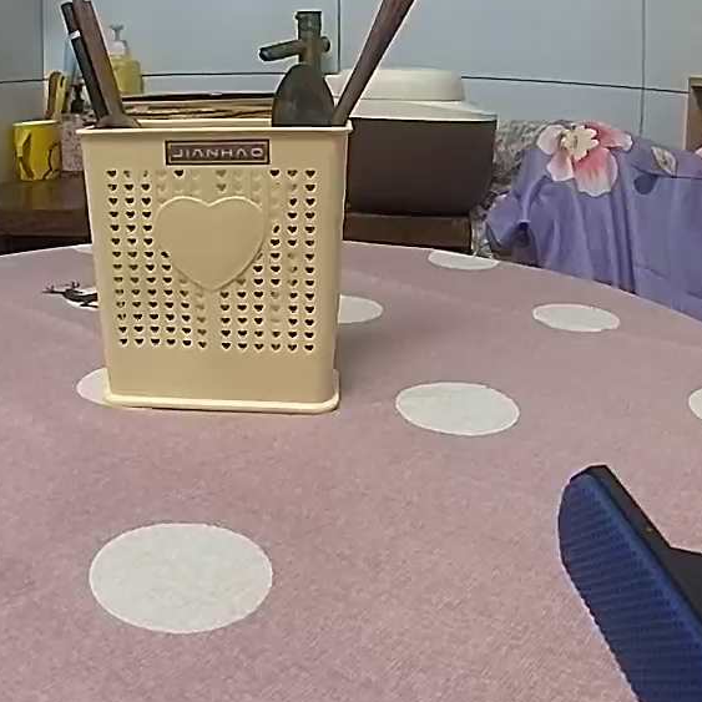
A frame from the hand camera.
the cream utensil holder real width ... 130 mm
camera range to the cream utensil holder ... 390 mm
